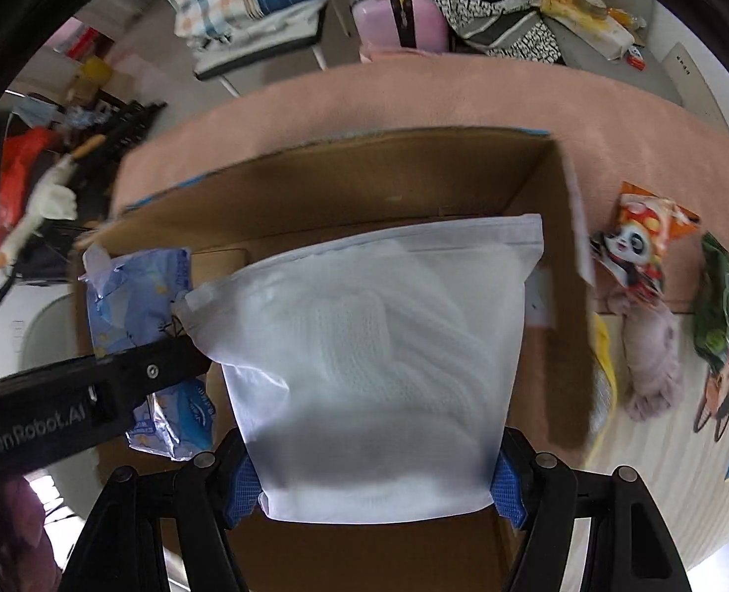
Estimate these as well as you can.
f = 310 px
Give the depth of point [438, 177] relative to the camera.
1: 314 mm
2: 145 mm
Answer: 2
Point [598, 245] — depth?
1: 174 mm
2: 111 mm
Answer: 1
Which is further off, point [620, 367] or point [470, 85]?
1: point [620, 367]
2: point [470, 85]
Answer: 2
